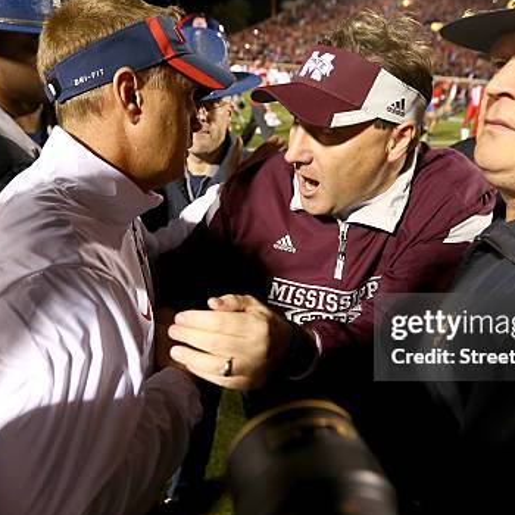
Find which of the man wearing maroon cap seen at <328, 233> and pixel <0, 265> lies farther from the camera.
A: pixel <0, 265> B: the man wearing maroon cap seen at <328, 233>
B: the man wearing maroon cap seen at <328, 233>
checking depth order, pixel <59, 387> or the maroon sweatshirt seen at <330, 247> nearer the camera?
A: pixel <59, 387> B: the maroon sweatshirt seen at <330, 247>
A: pixel <59, 387>
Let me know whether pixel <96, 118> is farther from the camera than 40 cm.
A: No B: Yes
B: Yes
